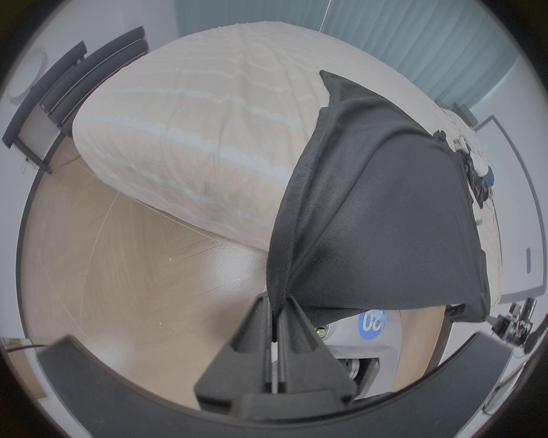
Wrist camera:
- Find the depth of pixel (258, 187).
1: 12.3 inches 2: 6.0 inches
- 2
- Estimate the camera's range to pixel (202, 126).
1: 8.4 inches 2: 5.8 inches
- 2
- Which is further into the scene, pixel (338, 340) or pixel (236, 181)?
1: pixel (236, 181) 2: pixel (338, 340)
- 2
